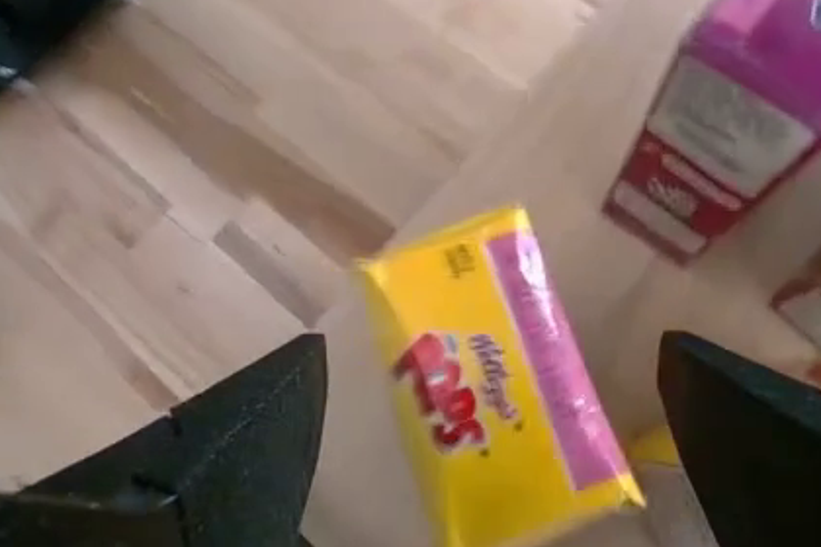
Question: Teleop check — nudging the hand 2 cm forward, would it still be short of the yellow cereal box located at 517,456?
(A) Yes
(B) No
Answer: B

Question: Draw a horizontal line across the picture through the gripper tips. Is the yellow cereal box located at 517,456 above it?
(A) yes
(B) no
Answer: B

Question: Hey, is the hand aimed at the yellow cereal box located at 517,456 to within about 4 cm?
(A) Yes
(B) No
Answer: A

